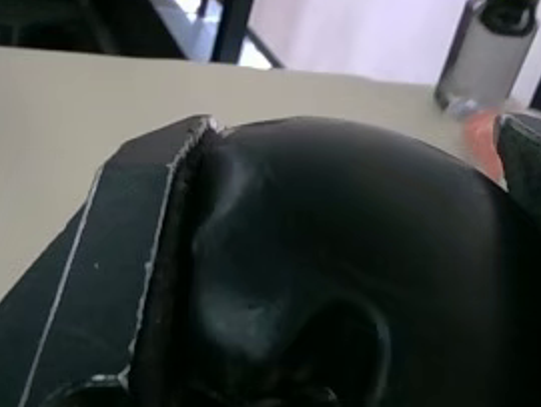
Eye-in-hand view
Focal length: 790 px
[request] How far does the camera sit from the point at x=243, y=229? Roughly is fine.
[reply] approximately 73 mm
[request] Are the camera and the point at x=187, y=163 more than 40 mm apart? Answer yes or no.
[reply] yes
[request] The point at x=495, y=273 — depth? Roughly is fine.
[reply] approximately 72 mm
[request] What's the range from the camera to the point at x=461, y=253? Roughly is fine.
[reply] approximately 72 mm
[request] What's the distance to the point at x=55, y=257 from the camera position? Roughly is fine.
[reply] approximately 70 mm
